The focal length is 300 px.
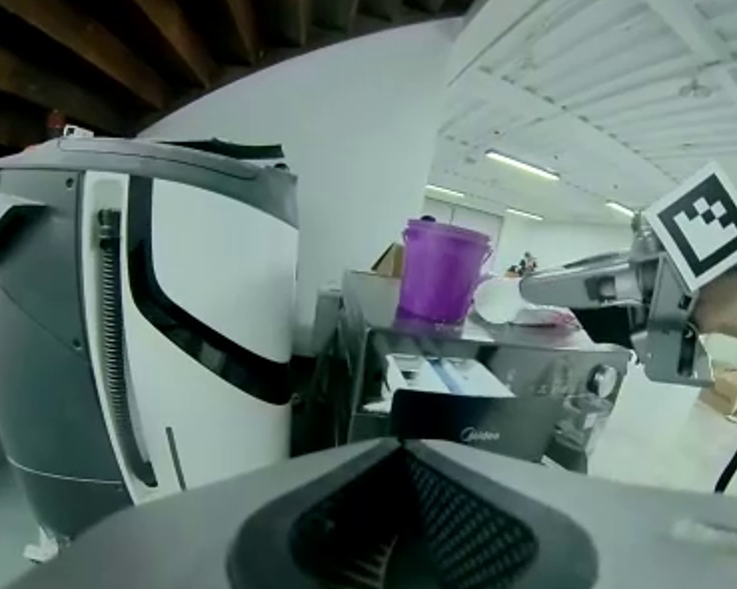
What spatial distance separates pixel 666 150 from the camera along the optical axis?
7.284ft

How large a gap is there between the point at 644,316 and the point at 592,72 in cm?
275.3

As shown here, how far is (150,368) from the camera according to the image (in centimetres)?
44.9

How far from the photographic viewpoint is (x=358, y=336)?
1.514 feet

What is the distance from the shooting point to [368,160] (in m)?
1.716

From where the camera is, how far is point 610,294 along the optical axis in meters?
0.192

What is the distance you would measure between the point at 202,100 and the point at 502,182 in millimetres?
4590

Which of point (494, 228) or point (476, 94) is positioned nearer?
point (476, 94)

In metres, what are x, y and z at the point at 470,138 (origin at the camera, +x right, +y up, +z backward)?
(1.379, 2.176, -3.750)

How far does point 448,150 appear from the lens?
4110 millimetres

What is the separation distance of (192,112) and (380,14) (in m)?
1.198

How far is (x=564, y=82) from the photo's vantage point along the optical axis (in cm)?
193.9

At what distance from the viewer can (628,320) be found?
20.8 centimetres

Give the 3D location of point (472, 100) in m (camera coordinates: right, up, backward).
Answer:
(1.059, 2.059, -2.736)

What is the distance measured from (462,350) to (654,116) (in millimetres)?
3266

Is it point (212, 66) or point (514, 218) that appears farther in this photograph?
point (514, 218)

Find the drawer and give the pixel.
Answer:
[448, 374]

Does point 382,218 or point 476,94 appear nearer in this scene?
point 382,218
